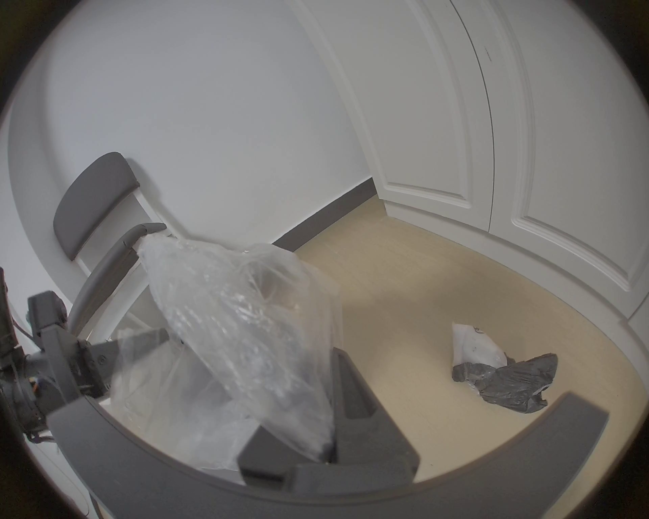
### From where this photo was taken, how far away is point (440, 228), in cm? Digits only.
45.8

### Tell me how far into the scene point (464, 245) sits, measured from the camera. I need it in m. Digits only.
0.408

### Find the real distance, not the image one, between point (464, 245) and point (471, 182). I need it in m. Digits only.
0.198

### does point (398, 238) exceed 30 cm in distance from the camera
yes

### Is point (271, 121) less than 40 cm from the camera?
no

